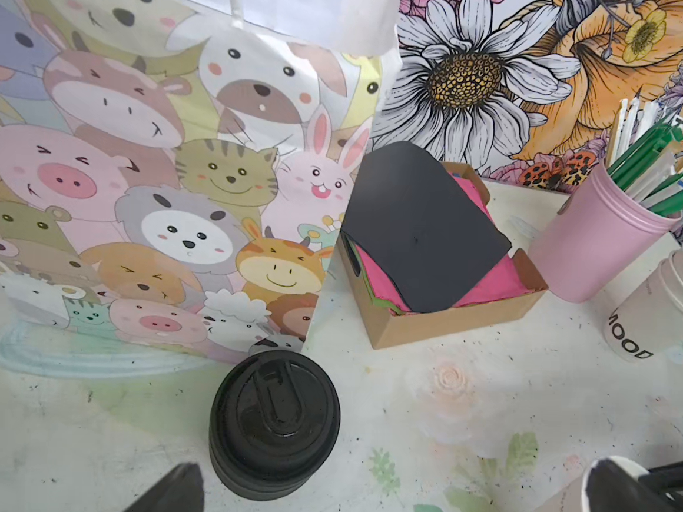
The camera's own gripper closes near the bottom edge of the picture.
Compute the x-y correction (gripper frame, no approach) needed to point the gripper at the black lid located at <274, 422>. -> The gripper should go 8.2 centimetres left and 11.6 centimetres down.
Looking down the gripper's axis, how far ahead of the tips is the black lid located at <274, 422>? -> 12.5 centimetres.
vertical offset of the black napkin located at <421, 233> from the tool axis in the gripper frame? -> Move 8.0 centimetres down.
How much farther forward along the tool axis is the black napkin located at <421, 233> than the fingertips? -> 33.7 centimetres from the fingertips.
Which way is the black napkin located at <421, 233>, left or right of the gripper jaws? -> right
